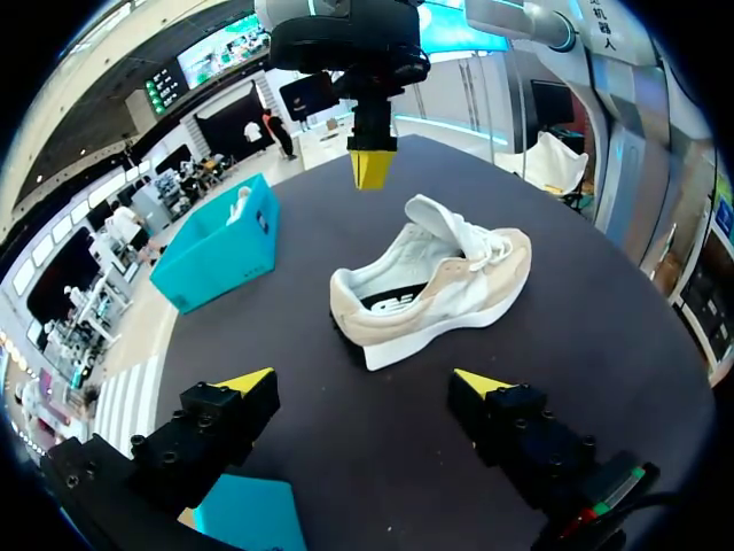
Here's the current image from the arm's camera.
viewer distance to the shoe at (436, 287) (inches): 9
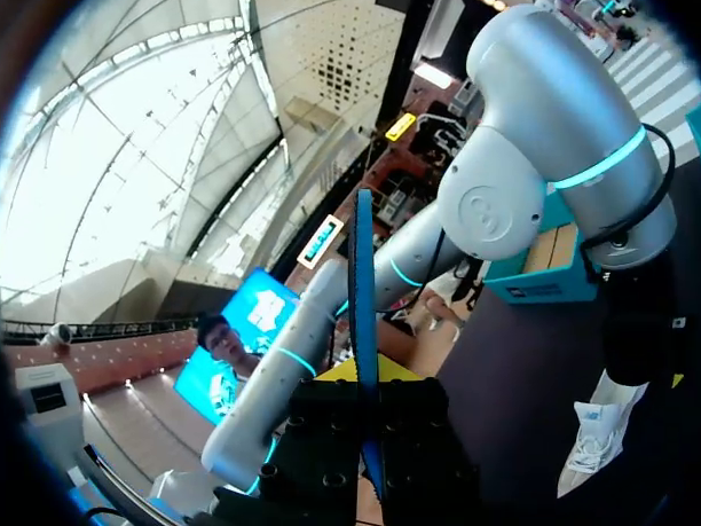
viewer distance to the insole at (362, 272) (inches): 4
